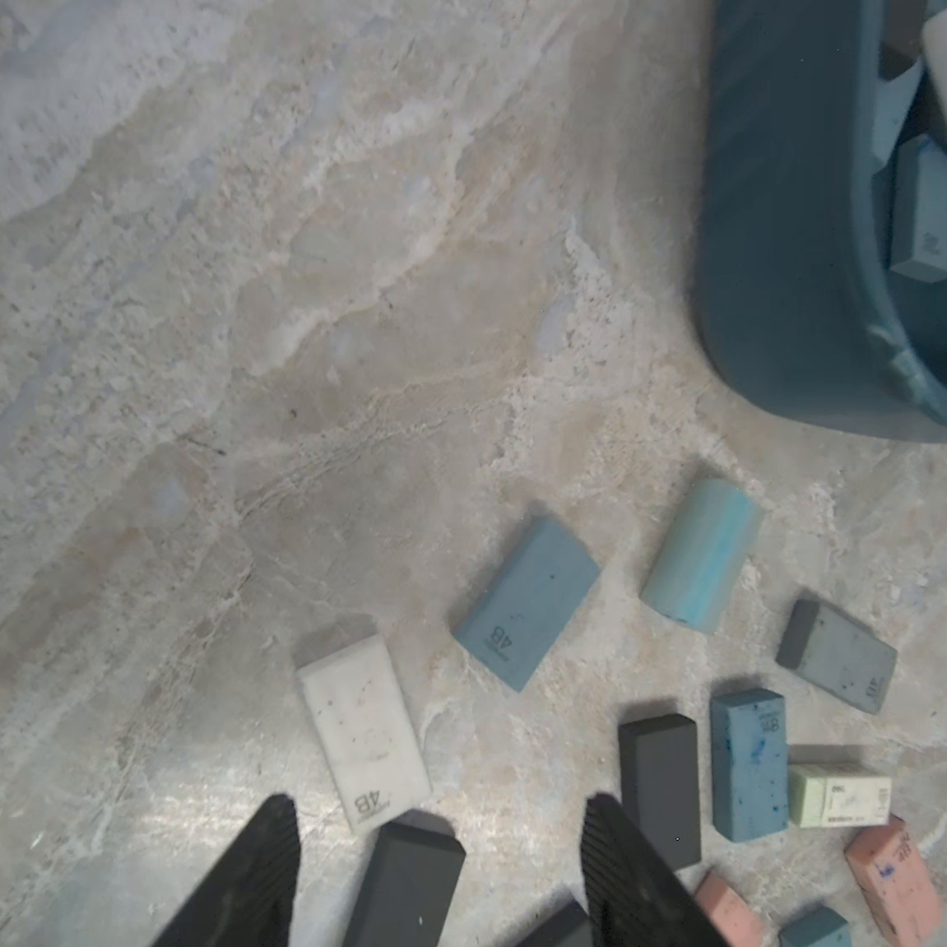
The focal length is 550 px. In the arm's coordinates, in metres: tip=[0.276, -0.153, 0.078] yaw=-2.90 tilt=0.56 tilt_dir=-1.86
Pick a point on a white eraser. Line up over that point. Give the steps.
White eraser: pixel (348, 684)
Going straight down, the gripper lands at: (380, 702)
Error right in the picture ~ -0.008 m
Error up in the picture ~ 0.006 m
Picture right, in the arm's axes = (cos(yaw), sin(yaw)) = (cos(-2.90), sin(-2.90)) = (-0.971, -0.239)
Picture up, in the arm's axes = (-sin(yaw), cos(yaw)) = (0.239, -0.971)
Move = error right * picture right + error up * picture up = -0.008 * (-0.971, -0.239) + 0.006 * (0.239, -0.971) = (0.009, -0.004) m
Target = tip + move = (0.276, -0.153) + (0.009, -0.004) = (0.285, -0.157) m
Distance to move = sqrt(0.009**2 + (-0.004)**2) = 0.010 m
Lined up to begin with (within 0.02 m)? 0.010 < 0.02, so yes
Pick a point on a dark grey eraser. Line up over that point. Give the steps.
Dark grey eraser: pixel (414, 865)
Going straight down, the gripper lands at: (380, 702)
Error right in the picture ~ 0.010 m
Error up in the picture ~ -0.044 m
Picture right, in the arm's axes = (cos(yaw), sin(yaw)) = (cos(-2.90), sin(-2.90)) = (-0.971, -0.239)
Picture up, in the arm's axes = (-sin(yaw), cos(yaw)) = (0.239, -0.971)
Move = error right * picture right + error up * picture up = 0.010 * (-0.971, -0.239) + (-0.044) * (0.239, -0.971) = (-0.020, 0.040) m
Target = tip + move = (0.276, -0.153) + (-0.020, 0.040) = (0.256, -0.113) m
Distance to move = sqrt((-0.020)**2 + 0.040**2) = 0.045 m
Lined up to begin with (within 0.02 m)? 0.045 >= 0.02, so no
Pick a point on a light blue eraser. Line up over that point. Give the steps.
Light blue eraser: pixel (710, 536)
Going straight down, the gripper lands at: (380, 702)
Error right in the picture ~ 0.106 m
Error up in the picture ~ 0.040 m
Picture right, in the arm's axes = (cos(yaw), sin(yaw)) = (cos(-2.90), sin(-2.90)) = (-0.971, -0.239)
Picture up, in the arm's axes = (-sin(yaw), cos(yaw)) = (0.239, -0.971)
Move = error right * picture right + error up * picture up = 0.106 * (-0.971, -0.239) + 0.040 * (0.239, -0.971) = (-0.093, -0.064) m
Target = tip + move = (0.276, -0.153) + (-0.093, -0.064) = (0.183, -0.217) m
Distance to move = sqrt((-0.093)**2 + (-0.064)**2) = 0.113 m
Lined up to begin with (within 0.02 m)? 0.113 >= 0.02, so no
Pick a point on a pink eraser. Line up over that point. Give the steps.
Pink eraser: pixel (885, 858)
Going straight down, the gripper lands at: (380, 702)
Error right in the picture ~ 0.192 m
Error up in the picture ~ -0.075 m
Picture right, in the arm's axes = (cos(yaw), sin(yaw)) = (cos(-2.90), sin(-2.90)) = (-0.971, -0.239)
Picture up, in the arm's axes = (-sin(yaw), cos(yaw)) = (0.239, -0.971)
Move = error right * picture right + error up * picture up = 0.192 * (-0.971, -0.239) + (-0.075) * (0.239, -0.971) = (-0.204, 0.027) m
Target = tip + move = (0.276, -0.153) + (-0.204, 0.027) = (0.072, -0.126) m
Distance to move = sqrt((-0.204)**2 + 0.027**2) = 0.206 m
Lined up to begin with (within 0.02 m)? 0.206 >= 0.02, so no
